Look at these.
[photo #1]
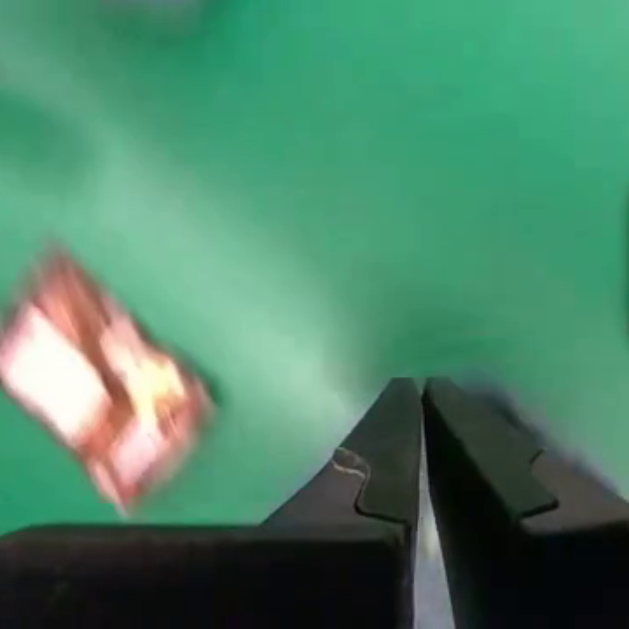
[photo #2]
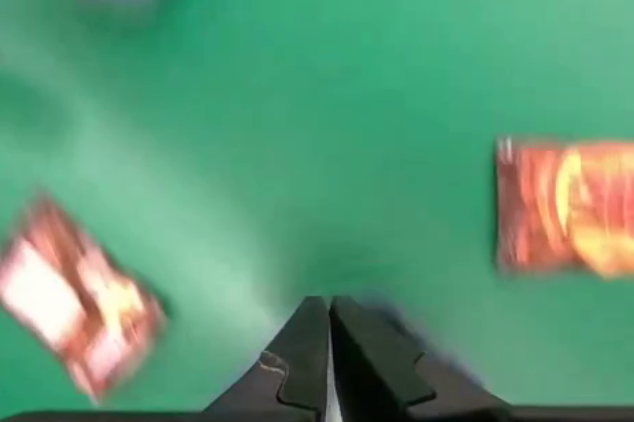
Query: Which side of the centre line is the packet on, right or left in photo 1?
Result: left
